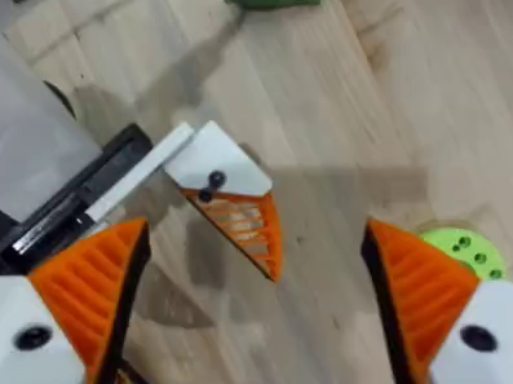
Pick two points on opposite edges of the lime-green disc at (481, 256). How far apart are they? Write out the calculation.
Physical span ≈ 6.5 cm
Edge pixels: (439, 229), (506, 273)
Span in the image = √((506 - 439)² + (273 - 229)²) = 80 px
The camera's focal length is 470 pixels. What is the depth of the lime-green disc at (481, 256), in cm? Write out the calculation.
Distance = focal length · physical span / span in the image = 470 · 6.5 / 80 = 38.2 cm
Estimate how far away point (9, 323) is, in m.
0.12
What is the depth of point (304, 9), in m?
0.41
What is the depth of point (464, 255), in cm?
38.8
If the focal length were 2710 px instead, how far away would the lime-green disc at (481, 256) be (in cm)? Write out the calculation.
Distance = focal length · physical span / span in the image = 2710 · 6.5 / 80 = 220.2 cm
